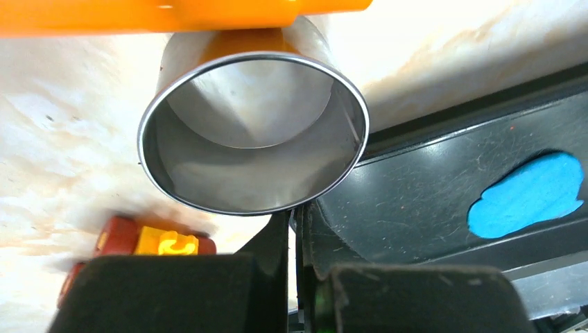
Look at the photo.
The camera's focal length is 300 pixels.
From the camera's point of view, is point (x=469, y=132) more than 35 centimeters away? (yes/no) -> no
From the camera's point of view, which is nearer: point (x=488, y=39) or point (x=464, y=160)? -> point (x=488, y=39)
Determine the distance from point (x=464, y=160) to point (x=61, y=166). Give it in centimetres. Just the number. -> 20.7
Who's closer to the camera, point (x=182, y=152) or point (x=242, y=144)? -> point (x=182, y=152)
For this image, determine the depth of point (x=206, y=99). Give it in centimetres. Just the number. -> 11.6
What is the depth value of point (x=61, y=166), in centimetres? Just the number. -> 13.0
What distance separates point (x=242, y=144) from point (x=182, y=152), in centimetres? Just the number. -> 2.9
